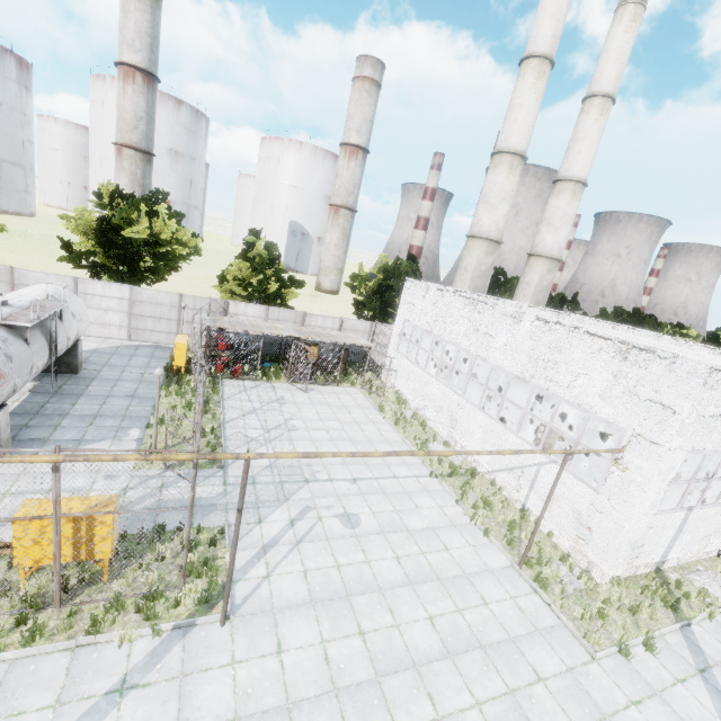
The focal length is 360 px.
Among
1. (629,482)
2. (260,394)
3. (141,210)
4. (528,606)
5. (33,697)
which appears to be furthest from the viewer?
(141,210)

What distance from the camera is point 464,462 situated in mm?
17969

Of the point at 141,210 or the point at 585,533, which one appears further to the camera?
the point at 141,210

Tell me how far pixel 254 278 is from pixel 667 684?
27.5 m

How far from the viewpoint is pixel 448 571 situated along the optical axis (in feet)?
37.2

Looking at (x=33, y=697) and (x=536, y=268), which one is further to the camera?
(x=536, y=268)

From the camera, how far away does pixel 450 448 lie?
19000 millimetres

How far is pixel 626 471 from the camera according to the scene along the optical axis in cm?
1180

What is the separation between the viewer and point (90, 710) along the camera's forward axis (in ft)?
21.2

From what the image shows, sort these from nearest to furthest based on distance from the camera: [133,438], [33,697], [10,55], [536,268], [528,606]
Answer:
[33,697], [528,606], [133,438], [536,268], [10,55]

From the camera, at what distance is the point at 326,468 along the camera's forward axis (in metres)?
15.2

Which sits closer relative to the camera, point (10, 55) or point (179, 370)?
point (179, 370)

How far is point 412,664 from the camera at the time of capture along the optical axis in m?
8.45

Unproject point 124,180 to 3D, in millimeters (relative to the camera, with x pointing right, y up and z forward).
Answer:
(-37583, 28613, 57406)

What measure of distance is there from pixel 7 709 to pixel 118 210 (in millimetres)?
25212

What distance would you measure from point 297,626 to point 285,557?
6.80 ft

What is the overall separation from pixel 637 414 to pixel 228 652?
13.3m

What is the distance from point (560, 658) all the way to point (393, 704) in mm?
4880

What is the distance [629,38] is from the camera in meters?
27.1

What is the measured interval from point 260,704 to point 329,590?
2961mm

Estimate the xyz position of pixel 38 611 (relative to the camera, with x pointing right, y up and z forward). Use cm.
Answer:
(-695, -542, 779)

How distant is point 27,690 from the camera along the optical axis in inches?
258

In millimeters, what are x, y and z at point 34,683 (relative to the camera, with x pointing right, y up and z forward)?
(-6022, -5959, 6656)
